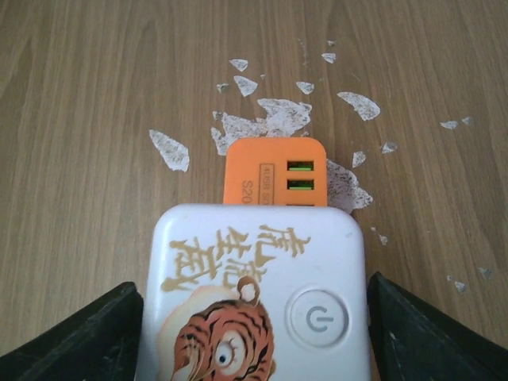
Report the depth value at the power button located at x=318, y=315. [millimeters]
73 millimeters.
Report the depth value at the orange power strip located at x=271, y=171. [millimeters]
149 millimeters.
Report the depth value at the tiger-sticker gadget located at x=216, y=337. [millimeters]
73 millimeters.
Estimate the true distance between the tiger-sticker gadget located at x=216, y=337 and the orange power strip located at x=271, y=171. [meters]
Close to 0.089 meters.
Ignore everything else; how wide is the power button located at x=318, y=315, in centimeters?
About 1.4 centimeters, judging by the image.
